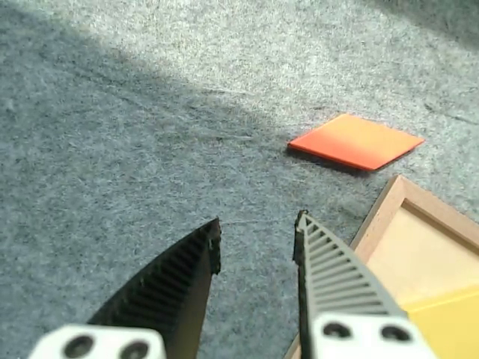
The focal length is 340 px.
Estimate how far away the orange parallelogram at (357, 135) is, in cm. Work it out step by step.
True size: about 2.6 cm
Opposite edges: (348, 165), (363, 119)
Apparent size = sqrt((363 - 348)^2 + (165 - 119)^2) = 48 px
Distance = focal length * true size / apparent size = 340 * 2.6 / 48 = 18.4 cm
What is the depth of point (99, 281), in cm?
17.8
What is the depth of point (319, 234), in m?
0.114
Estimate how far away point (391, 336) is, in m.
0.070
